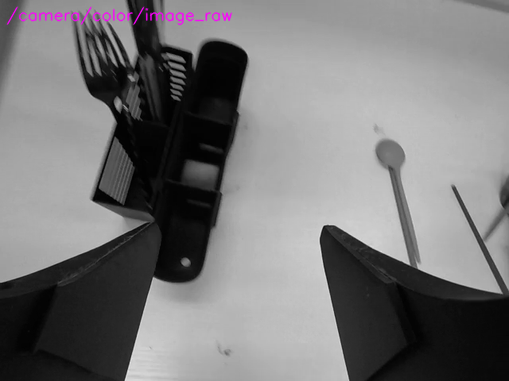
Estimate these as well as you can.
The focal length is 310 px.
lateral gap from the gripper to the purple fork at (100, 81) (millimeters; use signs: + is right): -106
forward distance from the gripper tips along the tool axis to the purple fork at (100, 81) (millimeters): 125
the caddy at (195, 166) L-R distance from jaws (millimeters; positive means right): -64
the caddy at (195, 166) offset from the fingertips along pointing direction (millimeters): 187
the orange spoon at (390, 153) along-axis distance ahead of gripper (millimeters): 238
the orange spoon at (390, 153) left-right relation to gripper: right
